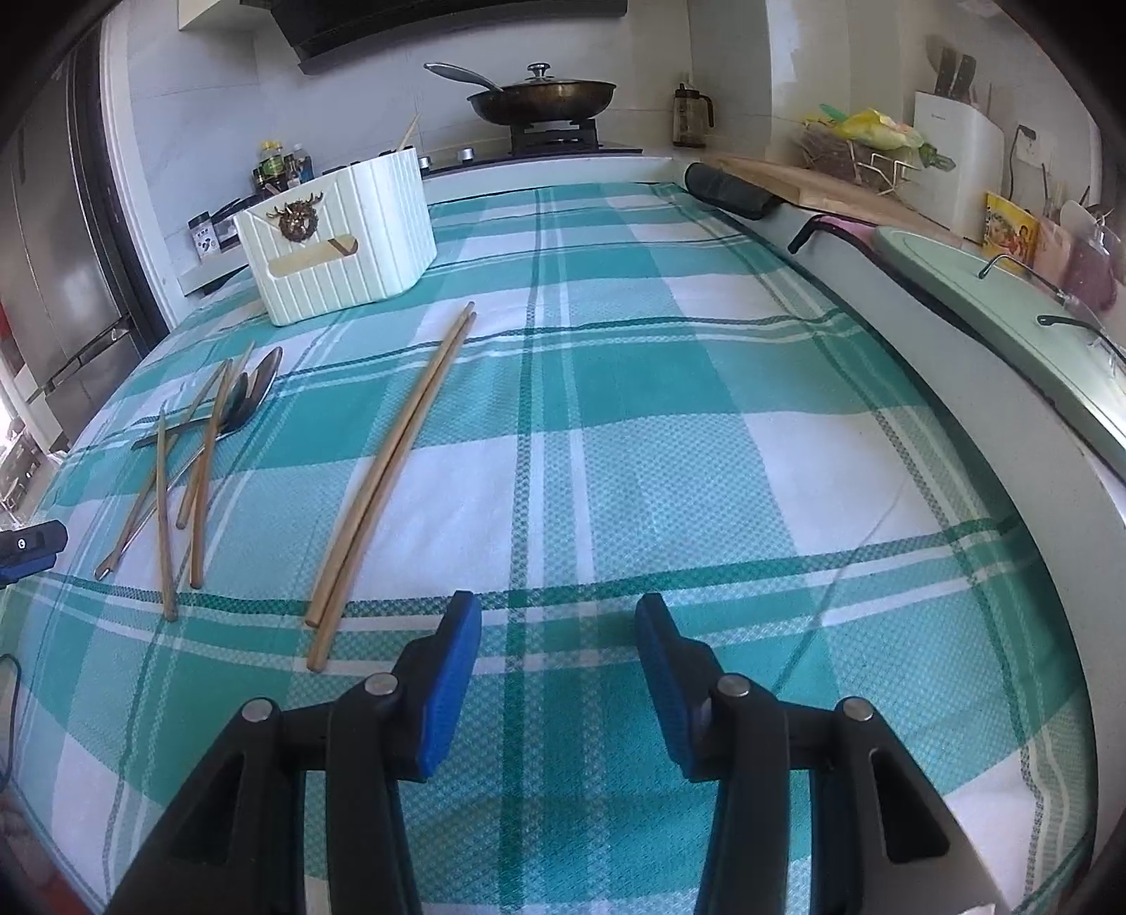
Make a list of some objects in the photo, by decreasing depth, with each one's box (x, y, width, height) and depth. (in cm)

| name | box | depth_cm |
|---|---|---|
| gas stove | [420, 119, 223, 58] | 67.6 |
| white plastic basket | [235, 149, 201, 177] | 27.5 |
| wooden cutting board | [702, 153, 259, 94] | 24.9 |
| metal spoon | [94, 347, 188, 234] | 22.3 |
| wooden chopstick | [189, 341, 66, 249] | 18.7 |
| wooden chopstick | [305, 301, 169, 327] | 16.1 |

